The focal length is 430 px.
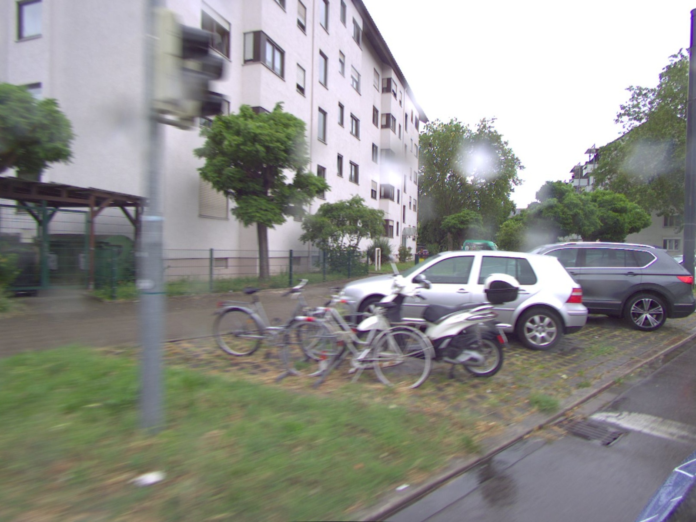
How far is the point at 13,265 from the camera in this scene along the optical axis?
335 inches

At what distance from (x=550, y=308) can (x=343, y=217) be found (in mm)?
13868

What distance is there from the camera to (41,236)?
11949 mm

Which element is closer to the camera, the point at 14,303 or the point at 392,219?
the point at 14,303

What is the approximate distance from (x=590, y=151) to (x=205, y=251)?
58913 mm

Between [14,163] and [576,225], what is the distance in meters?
23.6

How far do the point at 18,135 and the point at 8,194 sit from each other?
1903 mm

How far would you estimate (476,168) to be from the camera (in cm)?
5654

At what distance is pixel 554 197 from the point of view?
22856 millimetres

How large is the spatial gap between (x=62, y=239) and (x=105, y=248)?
3.00 metres

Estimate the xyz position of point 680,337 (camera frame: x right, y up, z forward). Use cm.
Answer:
(599, -133, 788)

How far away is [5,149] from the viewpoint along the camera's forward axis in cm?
790

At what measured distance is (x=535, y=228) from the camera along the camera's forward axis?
24.2 metres

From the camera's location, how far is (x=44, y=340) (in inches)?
223

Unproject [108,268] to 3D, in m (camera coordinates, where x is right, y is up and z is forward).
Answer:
(-6.27, -0.19, 11.24)

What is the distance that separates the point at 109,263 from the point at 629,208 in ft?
88.6

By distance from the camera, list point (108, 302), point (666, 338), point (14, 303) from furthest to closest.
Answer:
point (108, 302), point (14, 303), point (666, 338)

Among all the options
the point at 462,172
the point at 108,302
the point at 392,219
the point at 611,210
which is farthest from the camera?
the point at 462,172

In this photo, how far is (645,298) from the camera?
8.57 metres

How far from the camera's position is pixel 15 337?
5745 millimetres

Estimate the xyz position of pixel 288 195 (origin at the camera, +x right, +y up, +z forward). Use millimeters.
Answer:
(-1660, 1767, 12041)

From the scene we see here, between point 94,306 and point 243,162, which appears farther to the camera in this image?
point 243,162

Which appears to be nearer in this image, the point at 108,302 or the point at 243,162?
the point at 108,302
